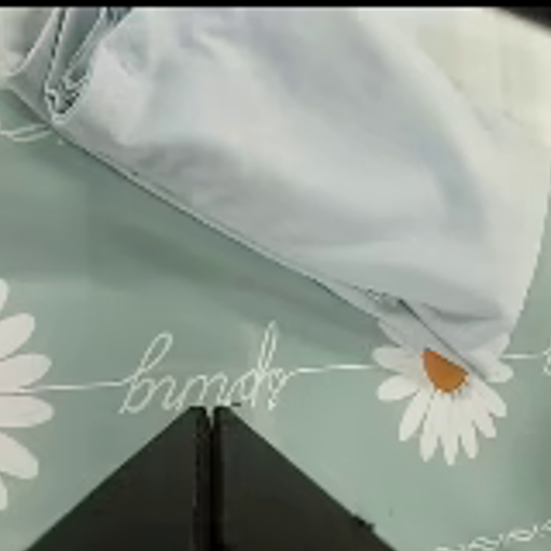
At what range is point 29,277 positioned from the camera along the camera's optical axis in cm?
35.7

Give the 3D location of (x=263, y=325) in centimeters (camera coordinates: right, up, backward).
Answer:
(-0.6, -2.6, -42.9)

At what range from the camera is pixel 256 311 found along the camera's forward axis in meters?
0.428

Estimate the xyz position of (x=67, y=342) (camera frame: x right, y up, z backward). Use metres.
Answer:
(-0.093, -0.030, -0.363)

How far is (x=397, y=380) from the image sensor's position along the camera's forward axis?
0.482 meters

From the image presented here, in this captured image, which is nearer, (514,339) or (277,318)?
(277,318)

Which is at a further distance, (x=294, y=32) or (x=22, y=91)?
(x=294, y=32)

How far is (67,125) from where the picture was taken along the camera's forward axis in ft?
1.240

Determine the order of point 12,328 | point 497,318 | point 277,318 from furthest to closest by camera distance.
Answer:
point 497,318 > point 277,318 > point 12,328

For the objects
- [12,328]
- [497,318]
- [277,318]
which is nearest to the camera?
[12,328]

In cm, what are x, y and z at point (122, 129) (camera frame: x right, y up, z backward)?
(-7.3, 7.0, -39.5)

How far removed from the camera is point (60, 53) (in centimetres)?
38.0

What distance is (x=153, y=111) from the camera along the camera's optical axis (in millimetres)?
407

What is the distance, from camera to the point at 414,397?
48.8 centimetres

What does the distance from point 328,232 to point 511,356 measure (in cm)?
16.7

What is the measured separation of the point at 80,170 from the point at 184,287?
0.075 meters

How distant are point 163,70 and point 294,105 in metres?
0.082

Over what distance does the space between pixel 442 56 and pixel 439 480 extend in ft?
0.869

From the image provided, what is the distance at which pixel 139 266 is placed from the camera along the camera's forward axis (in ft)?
1.282

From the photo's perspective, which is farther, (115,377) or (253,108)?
(253,108)

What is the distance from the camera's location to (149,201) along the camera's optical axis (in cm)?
39.9

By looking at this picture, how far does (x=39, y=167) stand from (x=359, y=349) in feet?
0.669

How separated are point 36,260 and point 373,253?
0.667 feet
